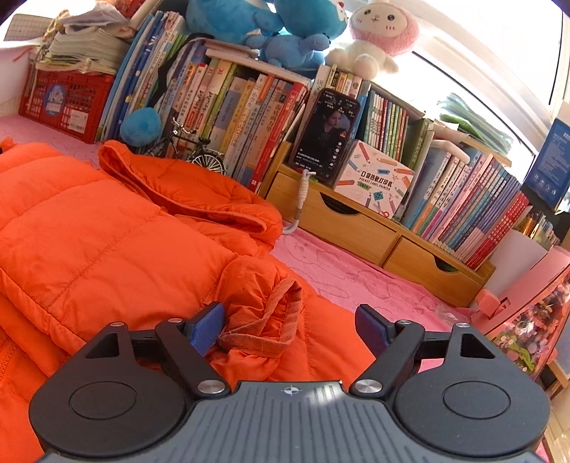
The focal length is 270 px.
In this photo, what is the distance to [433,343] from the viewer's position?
0.261ft

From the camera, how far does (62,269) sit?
94 millimetres

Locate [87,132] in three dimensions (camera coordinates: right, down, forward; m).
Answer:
(-0.403, -0.223, 0.377)

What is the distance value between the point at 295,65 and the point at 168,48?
0.792 ft

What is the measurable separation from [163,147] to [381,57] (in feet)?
1.472

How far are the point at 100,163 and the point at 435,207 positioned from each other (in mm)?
525

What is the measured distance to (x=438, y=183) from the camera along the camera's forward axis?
1.397 ft

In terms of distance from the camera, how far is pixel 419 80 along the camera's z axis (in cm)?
49.6

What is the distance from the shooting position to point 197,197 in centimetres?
30.7

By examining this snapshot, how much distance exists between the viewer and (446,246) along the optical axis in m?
0.484

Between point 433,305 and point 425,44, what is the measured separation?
0.597 m

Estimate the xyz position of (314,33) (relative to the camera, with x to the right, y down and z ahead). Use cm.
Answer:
(4.1, -37.4, 35.9)

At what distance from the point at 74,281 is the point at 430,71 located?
29.57 inches

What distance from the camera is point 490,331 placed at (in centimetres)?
32.8

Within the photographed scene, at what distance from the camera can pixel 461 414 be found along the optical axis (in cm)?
4.0

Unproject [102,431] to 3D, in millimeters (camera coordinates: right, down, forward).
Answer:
(-38, 37, 33)

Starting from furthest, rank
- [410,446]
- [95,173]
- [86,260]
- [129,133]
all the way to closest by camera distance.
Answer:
[129,133], [95,173], [86,260], [410,446]

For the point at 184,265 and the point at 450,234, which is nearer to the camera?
the point at 184,265

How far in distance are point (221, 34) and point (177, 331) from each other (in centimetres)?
50.4

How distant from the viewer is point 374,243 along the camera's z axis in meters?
0.450

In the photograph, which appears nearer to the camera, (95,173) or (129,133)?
(95,173)

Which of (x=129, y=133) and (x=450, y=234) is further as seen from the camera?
(x=450, y=234)

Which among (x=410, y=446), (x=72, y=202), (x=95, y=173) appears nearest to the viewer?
(x=410, y=446)
